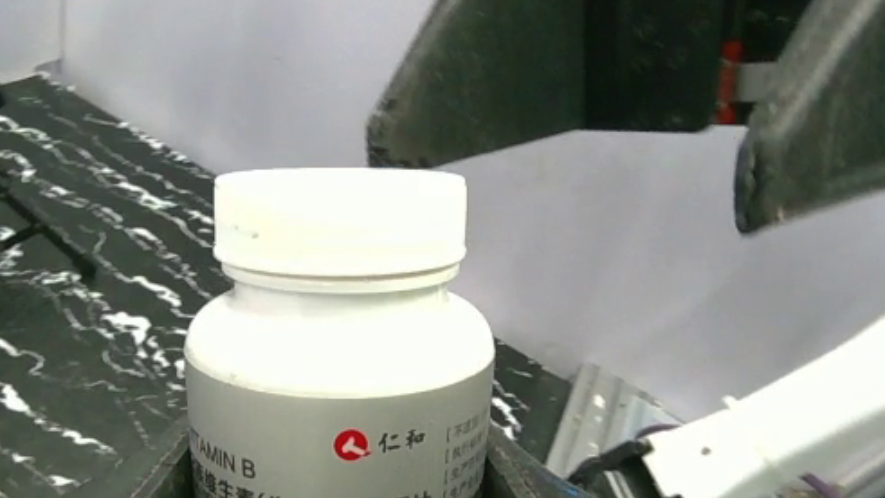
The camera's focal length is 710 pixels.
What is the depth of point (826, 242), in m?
0.619
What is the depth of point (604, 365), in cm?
78.8
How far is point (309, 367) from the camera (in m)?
0.096
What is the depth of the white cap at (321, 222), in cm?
10.2
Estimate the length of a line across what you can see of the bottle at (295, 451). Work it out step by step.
True size: about 4.5 cm
Edge pixels: (191, 451), (483, 451)
Size in the image = 483 - 191 = 292 px
